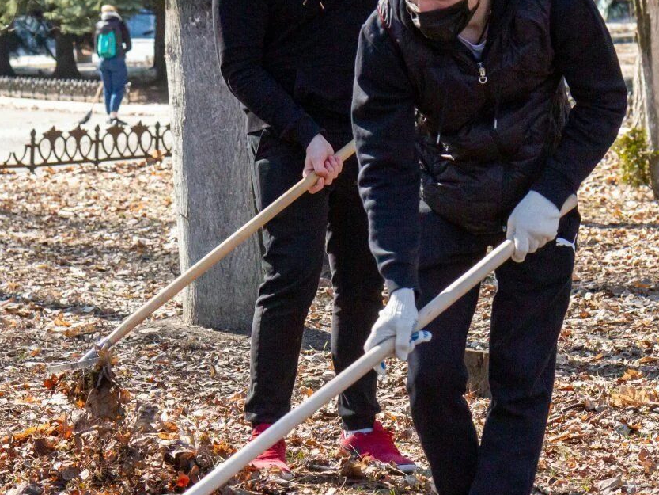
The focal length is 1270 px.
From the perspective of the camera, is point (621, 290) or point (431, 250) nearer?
point (431, 250)

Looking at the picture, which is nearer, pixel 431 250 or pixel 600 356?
pixel 431 250

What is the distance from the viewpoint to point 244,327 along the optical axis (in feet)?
21.4

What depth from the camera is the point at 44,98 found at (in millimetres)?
25057

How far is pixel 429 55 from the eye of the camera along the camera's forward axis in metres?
3.16

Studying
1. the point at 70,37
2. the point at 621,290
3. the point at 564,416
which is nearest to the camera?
the point at 564,416

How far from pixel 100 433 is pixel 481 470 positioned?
1.35 meters

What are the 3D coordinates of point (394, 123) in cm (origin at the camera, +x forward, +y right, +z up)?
(327, 16, 32)

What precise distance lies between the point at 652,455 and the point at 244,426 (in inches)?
60.5

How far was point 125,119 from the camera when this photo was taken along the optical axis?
19.9 meters

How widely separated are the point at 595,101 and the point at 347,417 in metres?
1.66

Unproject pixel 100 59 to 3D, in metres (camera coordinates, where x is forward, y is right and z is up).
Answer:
(18.54, -3.36, 2.77)

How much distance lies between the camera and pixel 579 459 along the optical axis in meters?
4.58

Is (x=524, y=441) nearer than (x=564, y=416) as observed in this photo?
Yes

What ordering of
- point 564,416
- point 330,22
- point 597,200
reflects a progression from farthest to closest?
point 597,200
point 564,416
point 330,22

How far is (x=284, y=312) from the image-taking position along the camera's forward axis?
4.34m

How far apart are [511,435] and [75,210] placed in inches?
321

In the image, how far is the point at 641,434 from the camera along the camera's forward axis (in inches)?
193

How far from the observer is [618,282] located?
25.3 feet

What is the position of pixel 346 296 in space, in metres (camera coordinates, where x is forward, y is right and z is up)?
(4.38, 0.06, -0.17)

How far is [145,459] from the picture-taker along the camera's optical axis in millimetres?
4152

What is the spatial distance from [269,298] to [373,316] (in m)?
0.36

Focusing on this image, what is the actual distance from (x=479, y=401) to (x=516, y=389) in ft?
6.89
